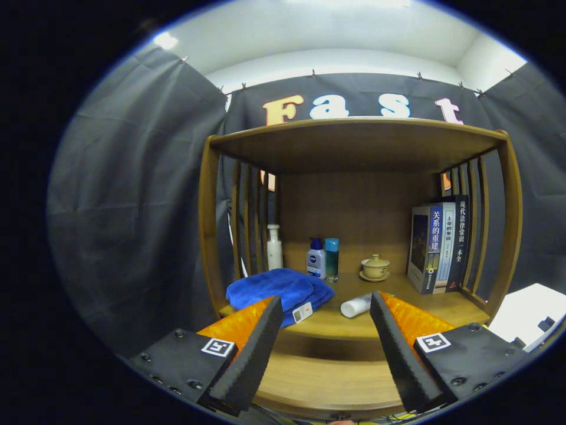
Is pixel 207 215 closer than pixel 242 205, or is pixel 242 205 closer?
pixel 207 215

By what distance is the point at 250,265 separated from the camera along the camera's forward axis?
0.486m

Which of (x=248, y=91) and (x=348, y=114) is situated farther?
(x=248, y=91)

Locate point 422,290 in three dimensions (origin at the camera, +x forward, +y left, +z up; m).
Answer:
(0.343, -0.328, -0.220)

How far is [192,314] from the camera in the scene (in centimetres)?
89.6

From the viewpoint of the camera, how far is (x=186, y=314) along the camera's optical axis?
0.851 m

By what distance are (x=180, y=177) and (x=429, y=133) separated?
43.84 inches

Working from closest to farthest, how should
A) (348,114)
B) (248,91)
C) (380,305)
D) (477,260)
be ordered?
(380,305) → (477,260) → (348,114) → (248,91)

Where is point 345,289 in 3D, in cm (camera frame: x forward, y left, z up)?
(46.5, -16.2, -24.1)

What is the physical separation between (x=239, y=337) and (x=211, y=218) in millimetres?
311

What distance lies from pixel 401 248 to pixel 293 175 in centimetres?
47.2

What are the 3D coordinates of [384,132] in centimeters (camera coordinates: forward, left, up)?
(26.8, -16.3, 16.0)

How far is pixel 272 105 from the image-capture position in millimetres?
1311

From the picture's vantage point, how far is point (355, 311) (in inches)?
11.85

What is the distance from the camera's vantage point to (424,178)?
505mm

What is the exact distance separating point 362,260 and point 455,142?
494 millimetres

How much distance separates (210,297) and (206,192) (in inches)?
9.30

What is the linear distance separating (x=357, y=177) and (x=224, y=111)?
139.4cm

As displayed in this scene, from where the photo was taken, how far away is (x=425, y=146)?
0.290 meters

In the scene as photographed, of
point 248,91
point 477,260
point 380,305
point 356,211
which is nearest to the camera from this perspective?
point 380,305

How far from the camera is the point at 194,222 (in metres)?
1.059

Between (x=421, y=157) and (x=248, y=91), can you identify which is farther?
(x=248, y=91)

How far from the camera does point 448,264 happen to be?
1.037 ft
